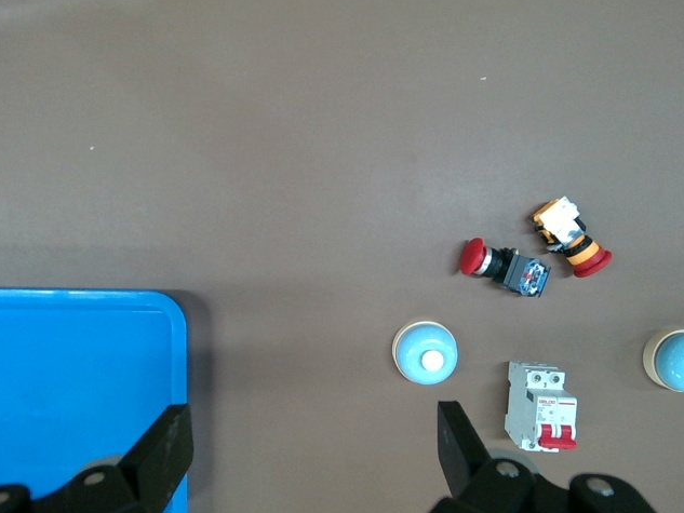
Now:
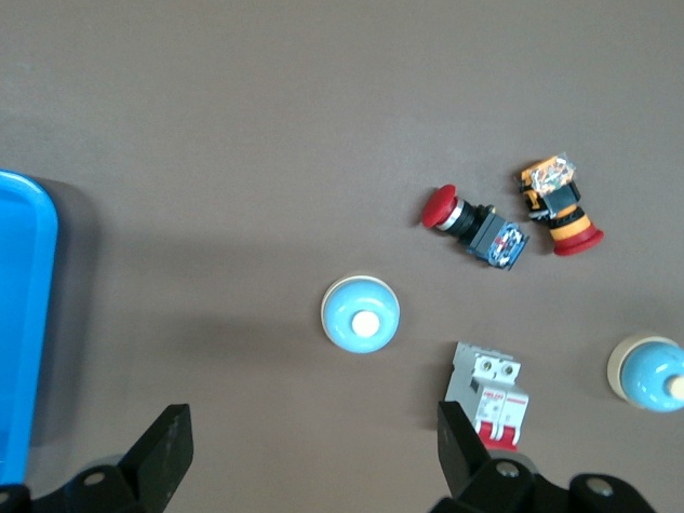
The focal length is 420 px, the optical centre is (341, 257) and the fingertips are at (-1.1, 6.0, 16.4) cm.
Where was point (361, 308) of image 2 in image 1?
[426, 348]
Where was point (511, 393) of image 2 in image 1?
[561, 398]
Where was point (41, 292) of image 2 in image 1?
[181, 375]
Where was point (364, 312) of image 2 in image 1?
[429, 351]
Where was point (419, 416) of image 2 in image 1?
[489, 428]
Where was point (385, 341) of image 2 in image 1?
[450, 371]
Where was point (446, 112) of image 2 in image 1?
[463, 180]
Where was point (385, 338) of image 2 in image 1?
[449, 369]
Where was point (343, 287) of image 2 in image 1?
[408, 334]
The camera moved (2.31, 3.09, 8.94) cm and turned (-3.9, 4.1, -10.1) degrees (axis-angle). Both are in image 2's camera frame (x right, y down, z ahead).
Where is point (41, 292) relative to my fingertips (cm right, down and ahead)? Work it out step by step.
In image 1: (181, 375)
Lens distortion: small
With the camera's turn undone = (181, 375) rotated by (3.9, -4.1, 10.1) degrees = (132, 315)
Parallax in x = 132 − 41 = 91 px
Pixels from centre = 132 − 341 = -209 px
Depth = (focal length × move right − pixels from centre × move ahead) ÷ parallax = (420 × 2.31 − (-209) × 8.94) ÷ 91 = (970.2 − (-1868.46)) ÷ 91 = 2838.66 ÷ 91 = 31.2 cm
Right of the camera ≈ -22.6 cm
Down from the camera ≈ 2.6 cm
Offset = (right, down, depth) − fingertips = (-22.6, 2.6, 31.2) − (-1.1, 6.0, 16.4) = (-21.5, -3.4, 14.8) cm
Between the fingers? no
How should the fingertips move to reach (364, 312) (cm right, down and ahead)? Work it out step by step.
In image 1: (429, 351)
Lens distortion: small
With the camera's turn undone = (429, 351) rotated by (3.9, -4.1, 10.1) degrees = (382, 332)
Parallax in y = 332 − 312 = 20 px
Pixels from centre = 332 − 257 = 75 px
Depth = (focal length × move down − pixels from centre × move ahead) ÷ parallax = (420 × 3.09 − 75 × 8.94) ÷ 20 = (1297.8 − 670.5) ÷ 20 = 627.3 ÷ 20 = 31.4 cm
Right of the camera = (x − centre x) × depth ÷ focal length = (364 − 341) × 31.4 ÷ 420 = 1.7 cm
Down from the camera = (y − centre y) × depth ÷ focal length = (312 − 257) × 31.4 ÷ 420 = 4.1 cm
Offset = (right, down, depth) − fingertips = (1.7, 4.1, 31.4) − (-1.1, 6.0, 16.4) = (2.8, -1.9, 15.0) cm
Between the fingers? no
